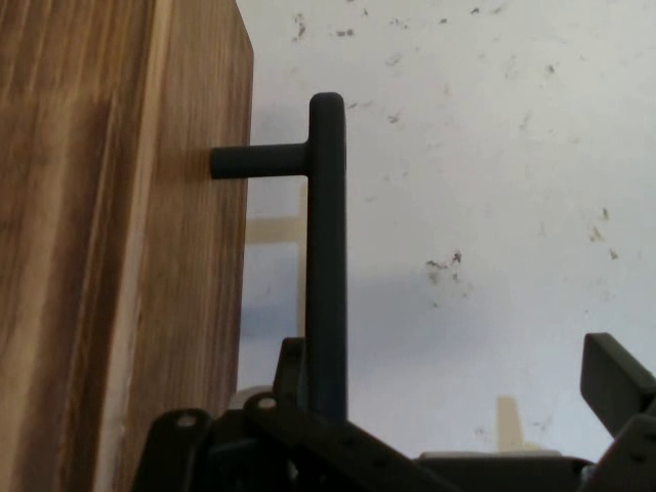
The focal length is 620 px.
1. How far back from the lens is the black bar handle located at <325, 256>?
about 22.4 cm
